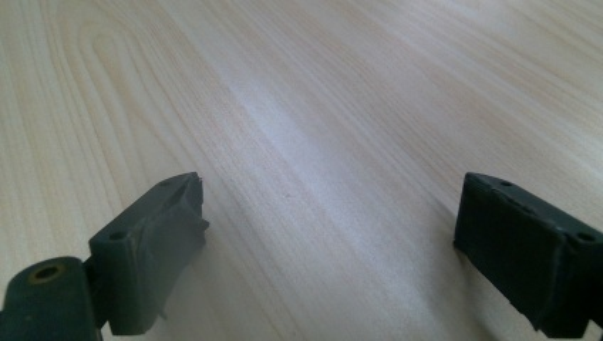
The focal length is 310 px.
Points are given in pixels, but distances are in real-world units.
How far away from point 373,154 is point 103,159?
103 millimetres

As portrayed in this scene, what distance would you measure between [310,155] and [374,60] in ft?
0.195

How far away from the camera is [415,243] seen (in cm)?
10.2

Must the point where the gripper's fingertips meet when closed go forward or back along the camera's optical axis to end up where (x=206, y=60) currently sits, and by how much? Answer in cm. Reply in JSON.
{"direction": "forward", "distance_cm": 3.0}

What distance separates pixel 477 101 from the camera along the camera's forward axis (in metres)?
0.130

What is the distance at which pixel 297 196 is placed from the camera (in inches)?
4.32

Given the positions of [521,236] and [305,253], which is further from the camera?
[305,253]

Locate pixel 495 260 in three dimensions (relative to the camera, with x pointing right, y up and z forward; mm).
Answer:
(48, -22, 75)

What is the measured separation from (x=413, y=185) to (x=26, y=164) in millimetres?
145

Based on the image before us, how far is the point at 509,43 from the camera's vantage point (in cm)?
14.8

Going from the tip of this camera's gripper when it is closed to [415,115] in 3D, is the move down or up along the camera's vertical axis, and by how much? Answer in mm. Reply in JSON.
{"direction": "up", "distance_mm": 29}

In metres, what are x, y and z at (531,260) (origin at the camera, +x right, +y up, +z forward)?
(0.049, -0.019, 0.066)

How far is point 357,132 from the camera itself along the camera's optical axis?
12.3cm

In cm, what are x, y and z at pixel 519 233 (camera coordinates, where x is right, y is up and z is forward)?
(4.9, -1.4, 6.8)

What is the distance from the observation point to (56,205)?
10.8cm

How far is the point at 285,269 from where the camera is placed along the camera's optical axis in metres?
0.098

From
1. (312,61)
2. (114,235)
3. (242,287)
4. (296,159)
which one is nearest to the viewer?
(114,235)

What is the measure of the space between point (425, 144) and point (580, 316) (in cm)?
7.2

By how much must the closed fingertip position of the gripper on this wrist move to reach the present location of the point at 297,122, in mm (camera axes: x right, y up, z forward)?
(-10, 26, 13)

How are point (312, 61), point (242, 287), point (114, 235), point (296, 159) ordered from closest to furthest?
point (114, 235) → point (242, 287) → point (296, 159) → point (312, 61)

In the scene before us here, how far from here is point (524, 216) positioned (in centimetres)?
6.7

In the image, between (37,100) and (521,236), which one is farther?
(37,100)

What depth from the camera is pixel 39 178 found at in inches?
4.47

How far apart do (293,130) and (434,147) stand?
5.5 centimetres

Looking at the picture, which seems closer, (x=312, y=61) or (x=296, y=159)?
(x=296, y=159)

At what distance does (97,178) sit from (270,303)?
0.258 ft

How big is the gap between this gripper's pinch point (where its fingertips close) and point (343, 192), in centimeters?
0.7
